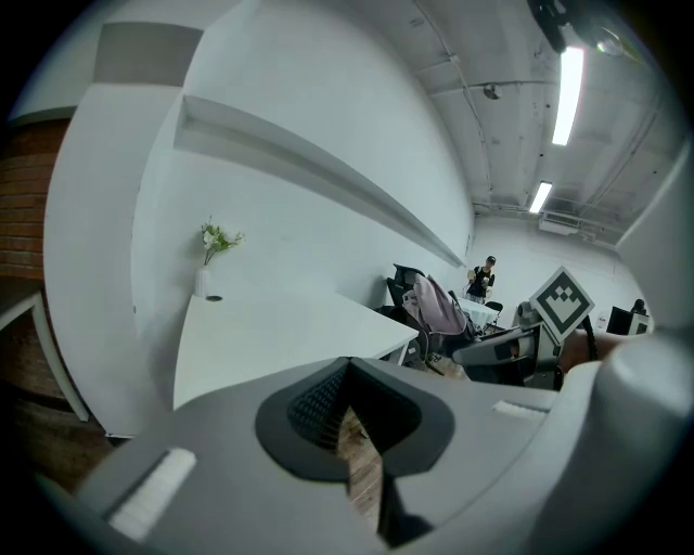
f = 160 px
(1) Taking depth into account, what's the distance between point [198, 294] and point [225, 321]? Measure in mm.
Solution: 230 mm
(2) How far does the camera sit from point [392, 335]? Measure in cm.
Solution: 58.8 cm
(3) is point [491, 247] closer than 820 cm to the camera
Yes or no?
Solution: yes
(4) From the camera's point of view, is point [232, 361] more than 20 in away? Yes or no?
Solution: no
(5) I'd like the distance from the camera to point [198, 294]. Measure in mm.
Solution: 506 mm
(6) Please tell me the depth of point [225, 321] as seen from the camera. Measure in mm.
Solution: 422 mm
